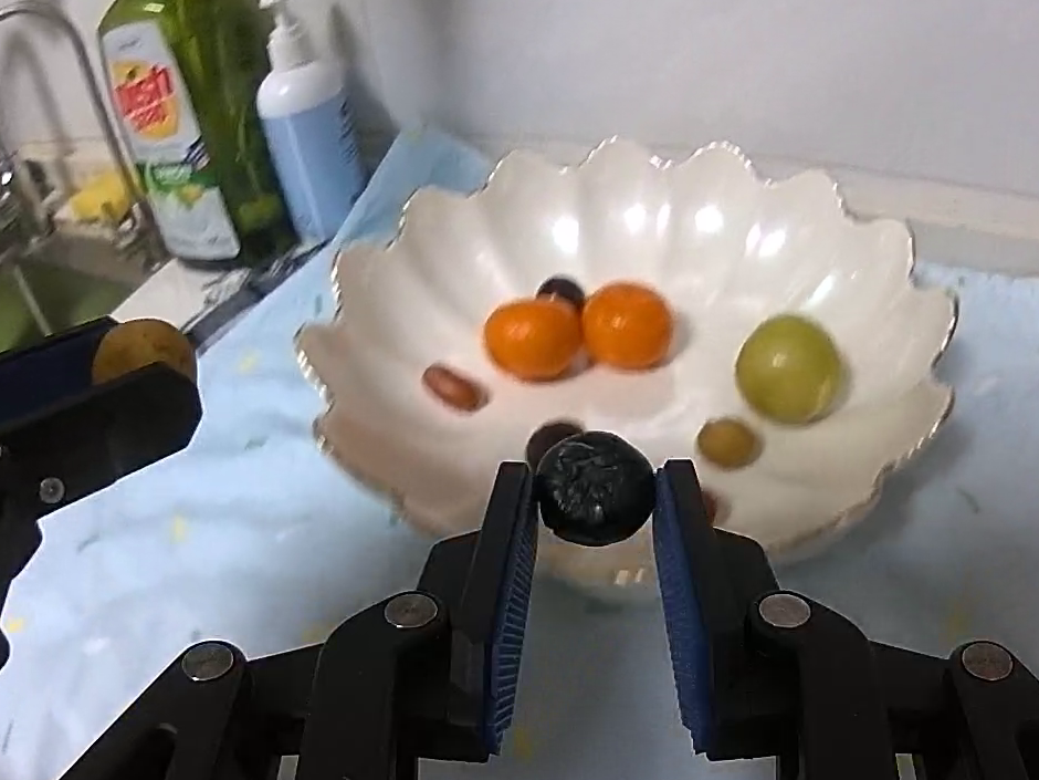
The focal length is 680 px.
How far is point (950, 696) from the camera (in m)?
0.062
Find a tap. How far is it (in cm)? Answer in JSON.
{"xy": [17, 201], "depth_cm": 55.6}
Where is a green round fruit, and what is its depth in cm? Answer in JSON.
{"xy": [790, 366], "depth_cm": 27.9}
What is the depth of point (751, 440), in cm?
27.7
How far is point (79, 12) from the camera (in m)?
0.501
